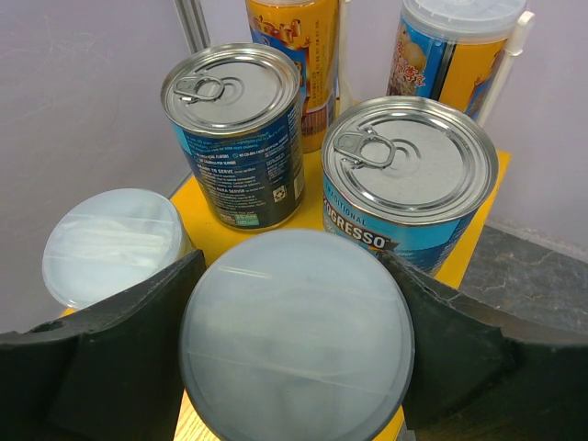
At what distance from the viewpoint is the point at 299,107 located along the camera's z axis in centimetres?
22.3

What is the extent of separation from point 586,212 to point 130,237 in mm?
658

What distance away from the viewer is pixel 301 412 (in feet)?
0.301

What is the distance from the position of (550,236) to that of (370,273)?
0.672m

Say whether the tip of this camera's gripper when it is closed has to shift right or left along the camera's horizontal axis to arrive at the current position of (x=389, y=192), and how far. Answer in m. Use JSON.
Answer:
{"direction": "right", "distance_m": 0.047}

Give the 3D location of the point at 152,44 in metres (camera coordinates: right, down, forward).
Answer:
(-0.250, -0.312, 0.626)

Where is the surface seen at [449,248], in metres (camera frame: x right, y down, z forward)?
(0.083, 0.014, 0.191)

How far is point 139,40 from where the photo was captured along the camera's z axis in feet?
1.975

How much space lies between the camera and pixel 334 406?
0.301 feet

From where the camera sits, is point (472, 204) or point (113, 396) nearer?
point (113, 396)

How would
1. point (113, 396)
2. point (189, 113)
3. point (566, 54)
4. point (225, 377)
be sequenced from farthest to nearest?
1. point (566, 54)
2. point (189, 113)
3. point (225, 377)
4. point (113, 396)

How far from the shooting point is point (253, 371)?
9.6cm

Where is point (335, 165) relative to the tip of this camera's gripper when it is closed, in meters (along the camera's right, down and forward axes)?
(0.023, -0.045, 0.033)

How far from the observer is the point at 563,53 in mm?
413

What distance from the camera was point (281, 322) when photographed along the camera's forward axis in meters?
0.102

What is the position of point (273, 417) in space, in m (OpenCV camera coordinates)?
(-0.005, 0.050, 0.091)

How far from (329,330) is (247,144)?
13.5cm

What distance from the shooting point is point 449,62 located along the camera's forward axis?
197 mm

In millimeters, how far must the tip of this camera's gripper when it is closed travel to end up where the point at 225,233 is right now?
151

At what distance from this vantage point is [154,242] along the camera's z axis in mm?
189

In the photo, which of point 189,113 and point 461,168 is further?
point 189,113

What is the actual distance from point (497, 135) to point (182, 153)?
616 millimetres

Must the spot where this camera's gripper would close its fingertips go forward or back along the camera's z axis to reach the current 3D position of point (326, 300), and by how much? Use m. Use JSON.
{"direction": "back", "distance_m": 0.044}

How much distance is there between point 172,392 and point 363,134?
148 millimetres

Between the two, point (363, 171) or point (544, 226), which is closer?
point (363, 171)

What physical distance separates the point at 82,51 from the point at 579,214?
0.808 meters

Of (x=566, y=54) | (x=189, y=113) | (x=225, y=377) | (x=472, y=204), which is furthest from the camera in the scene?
(x=566, y=54)
